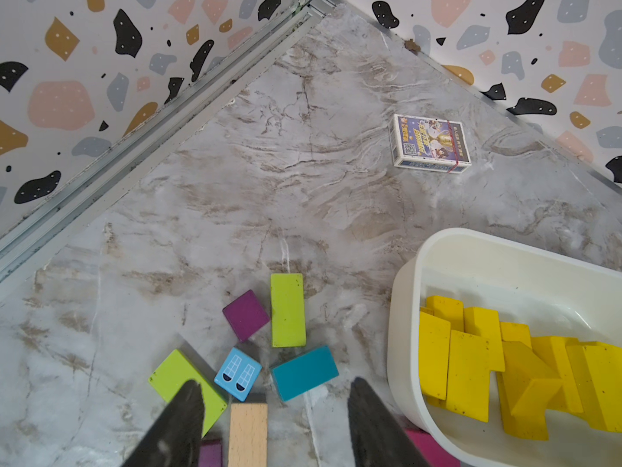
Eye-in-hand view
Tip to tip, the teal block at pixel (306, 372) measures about five centimetres.
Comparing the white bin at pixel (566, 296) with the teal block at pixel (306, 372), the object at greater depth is the white bin.
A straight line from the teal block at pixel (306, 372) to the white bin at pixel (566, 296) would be twenty-seven centimetres long.
